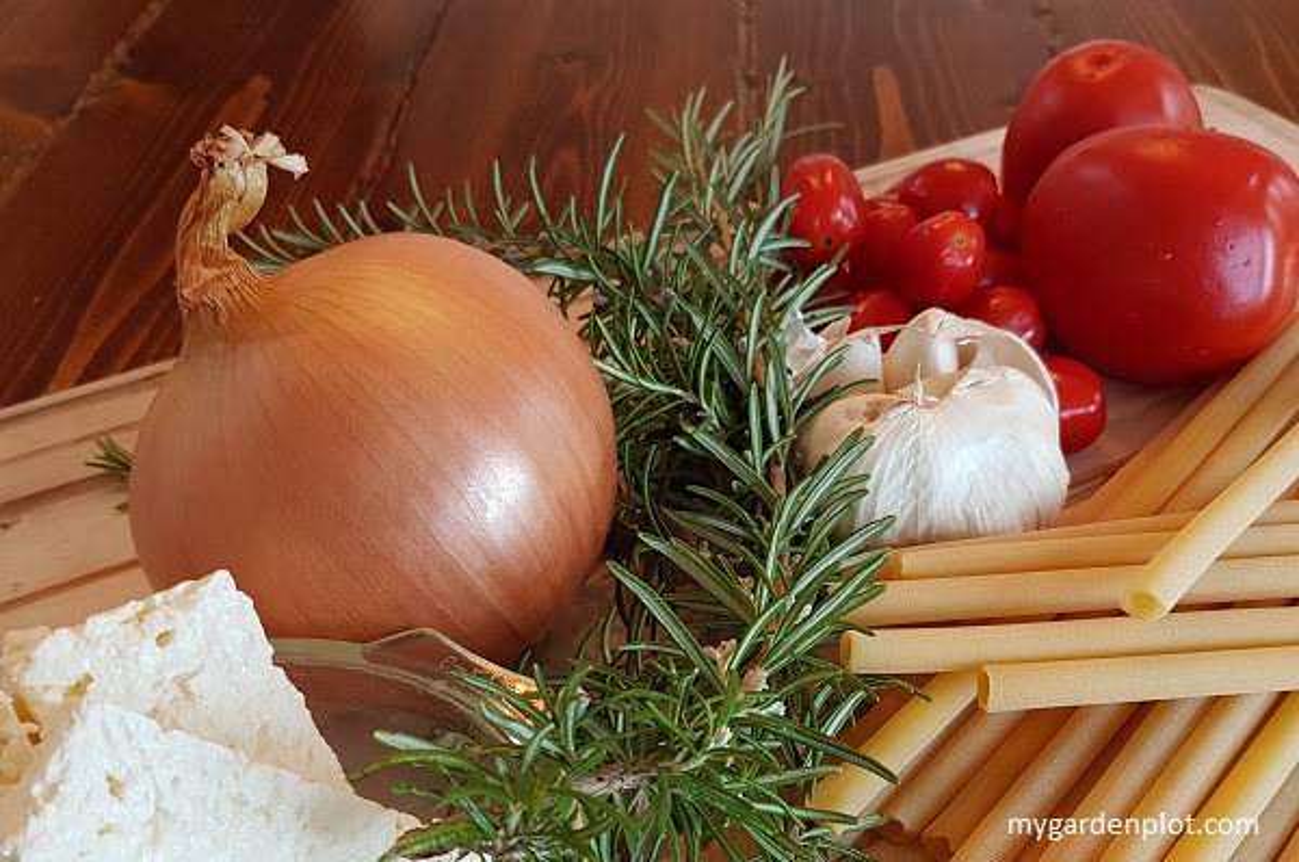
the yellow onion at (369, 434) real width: 9.5 cm
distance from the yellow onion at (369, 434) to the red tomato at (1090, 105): 23.8 cm
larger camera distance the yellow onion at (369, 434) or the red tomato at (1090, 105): the red tomato
